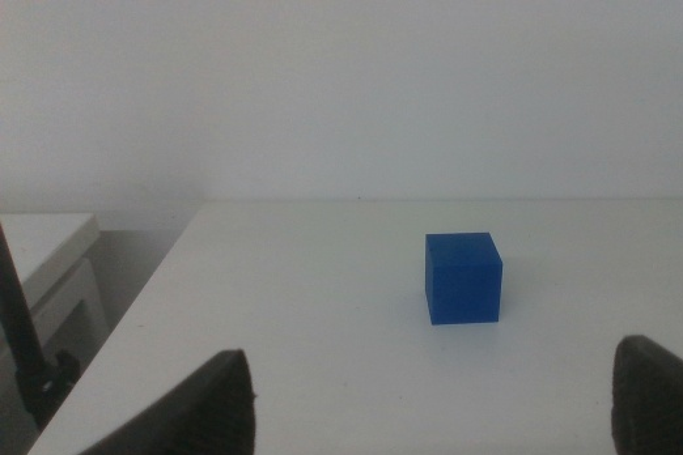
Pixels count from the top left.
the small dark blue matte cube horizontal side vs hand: Right
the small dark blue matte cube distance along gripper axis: 28 centimeters
